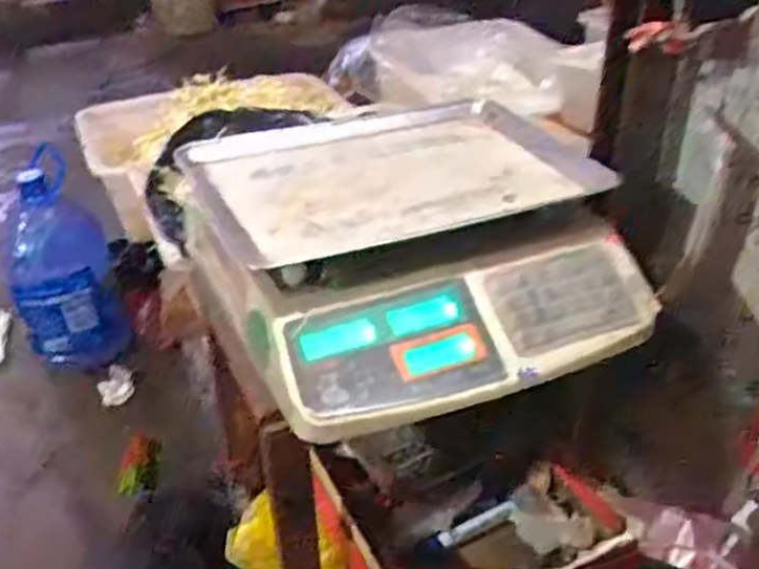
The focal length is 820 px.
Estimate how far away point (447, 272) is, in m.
0.68
